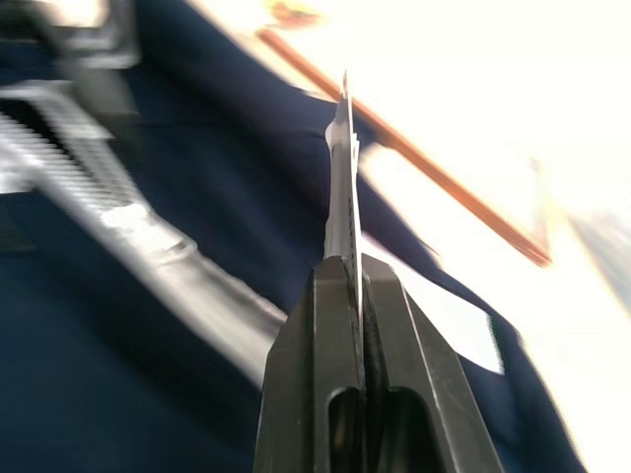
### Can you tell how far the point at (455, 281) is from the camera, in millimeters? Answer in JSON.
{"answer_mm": 215}

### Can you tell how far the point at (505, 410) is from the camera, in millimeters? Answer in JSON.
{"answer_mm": 195}

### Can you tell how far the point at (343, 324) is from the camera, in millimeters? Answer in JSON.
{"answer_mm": 66}

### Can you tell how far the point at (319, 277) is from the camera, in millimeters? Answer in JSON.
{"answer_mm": 77}

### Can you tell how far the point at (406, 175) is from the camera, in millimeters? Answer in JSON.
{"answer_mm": 383}

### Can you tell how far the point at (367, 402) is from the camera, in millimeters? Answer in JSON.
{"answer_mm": 64}

